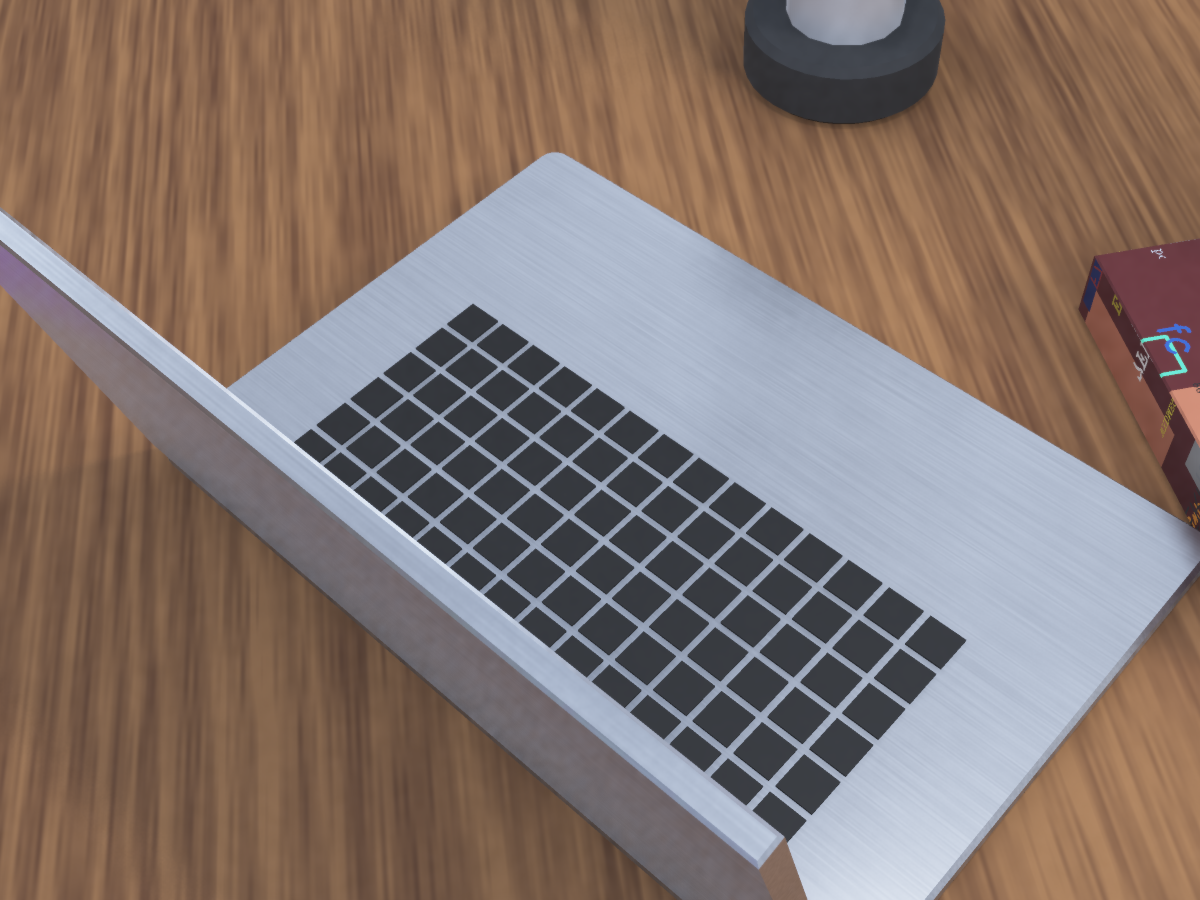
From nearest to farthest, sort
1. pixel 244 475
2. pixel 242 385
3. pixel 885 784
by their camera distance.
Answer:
pixel 244 475 < pixel 885 784 < pixel 242 385

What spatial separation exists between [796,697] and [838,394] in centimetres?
14.6

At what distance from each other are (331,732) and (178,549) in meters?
0.111

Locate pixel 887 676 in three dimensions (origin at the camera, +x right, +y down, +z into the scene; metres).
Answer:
(0.105, 0.082, 0.547)

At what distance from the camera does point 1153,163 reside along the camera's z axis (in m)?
0.726

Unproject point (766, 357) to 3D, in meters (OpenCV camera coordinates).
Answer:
(0.072, -0.040, 0.645)

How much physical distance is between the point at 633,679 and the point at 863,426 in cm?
15.1

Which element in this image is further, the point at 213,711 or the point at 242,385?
the point at 242,385

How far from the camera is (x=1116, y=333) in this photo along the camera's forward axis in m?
0.634

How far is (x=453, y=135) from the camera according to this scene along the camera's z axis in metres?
0.763

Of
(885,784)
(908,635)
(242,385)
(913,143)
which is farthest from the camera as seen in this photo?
(913,143)

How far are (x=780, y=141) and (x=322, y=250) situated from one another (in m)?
0.232

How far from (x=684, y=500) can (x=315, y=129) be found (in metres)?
0.310

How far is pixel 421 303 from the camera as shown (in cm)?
67.5

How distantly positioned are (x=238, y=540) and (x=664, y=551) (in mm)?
175

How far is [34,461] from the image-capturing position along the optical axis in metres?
0.644

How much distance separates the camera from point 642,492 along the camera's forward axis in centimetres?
60.3

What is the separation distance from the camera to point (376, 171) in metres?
0.749

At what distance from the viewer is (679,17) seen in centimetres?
81.5

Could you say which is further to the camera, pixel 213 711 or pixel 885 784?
pixel 213 711

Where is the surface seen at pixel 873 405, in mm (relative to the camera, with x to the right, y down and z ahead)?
(114, -19, 626)

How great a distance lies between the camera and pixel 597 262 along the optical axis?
685mm

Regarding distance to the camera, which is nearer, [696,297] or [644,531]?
[644,531]
